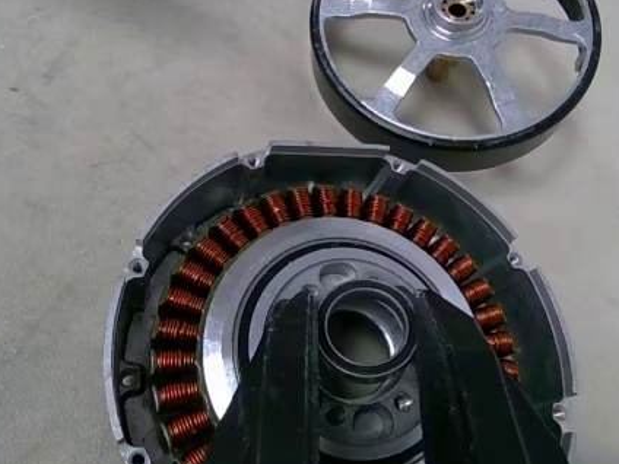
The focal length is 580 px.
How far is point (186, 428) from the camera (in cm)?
10.2
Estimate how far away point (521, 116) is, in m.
0.145
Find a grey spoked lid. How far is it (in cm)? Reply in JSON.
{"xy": [456, 15], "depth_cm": 15.5}
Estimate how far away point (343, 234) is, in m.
0.117
